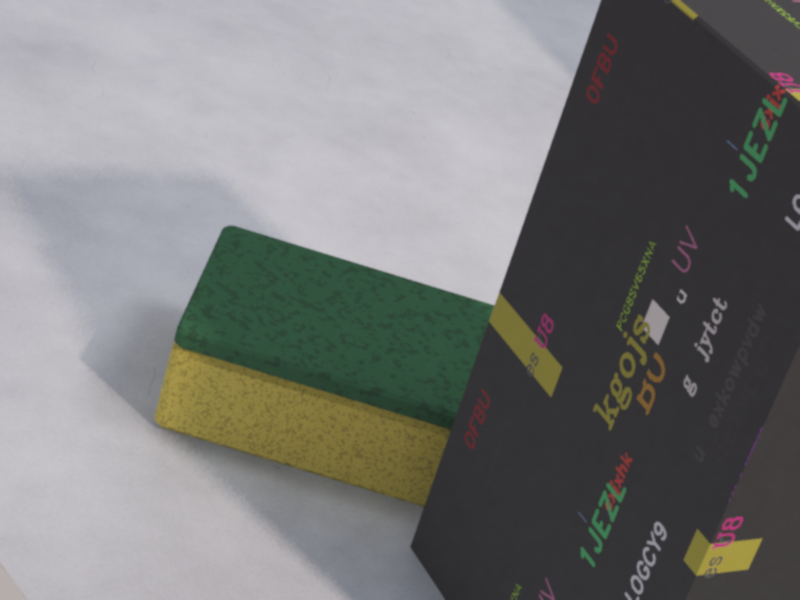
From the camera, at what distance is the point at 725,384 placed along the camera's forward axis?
417mm

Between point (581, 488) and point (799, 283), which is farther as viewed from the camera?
point (581, 488)

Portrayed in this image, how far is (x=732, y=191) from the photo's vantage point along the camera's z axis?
41.4cm

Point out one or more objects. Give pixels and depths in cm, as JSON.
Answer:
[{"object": "sponge", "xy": [321, 364], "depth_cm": 53.9}]

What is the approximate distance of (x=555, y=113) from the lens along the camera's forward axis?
822mm

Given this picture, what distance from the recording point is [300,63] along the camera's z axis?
79.4 cm

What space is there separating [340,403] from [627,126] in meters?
0.136

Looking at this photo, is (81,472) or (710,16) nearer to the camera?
(710,16)

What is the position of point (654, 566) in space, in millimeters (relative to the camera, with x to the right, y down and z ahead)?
(58, 61, 440)

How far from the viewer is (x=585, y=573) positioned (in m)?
0.464

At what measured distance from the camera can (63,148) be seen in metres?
0.678

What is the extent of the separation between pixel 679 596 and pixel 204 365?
0.166 m

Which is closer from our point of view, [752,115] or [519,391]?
[752,115]

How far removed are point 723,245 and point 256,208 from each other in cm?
28.9

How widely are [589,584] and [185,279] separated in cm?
21.3

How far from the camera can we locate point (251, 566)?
0.511m

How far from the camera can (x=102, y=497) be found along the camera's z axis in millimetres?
519

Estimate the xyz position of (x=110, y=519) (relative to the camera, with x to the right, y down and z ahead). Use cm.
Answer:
(-7.7, 5.8, 51.2)
